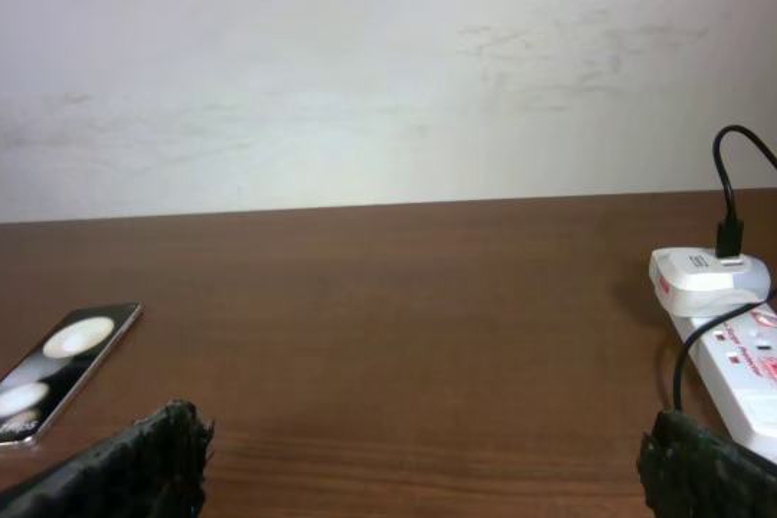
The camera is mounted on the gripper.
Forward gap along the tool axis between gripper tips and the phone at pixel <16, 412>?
191 millimetres.
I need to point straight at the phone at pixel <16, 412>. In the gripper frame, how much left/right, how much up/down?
Left 307 millimetres, down 176 millimetres.
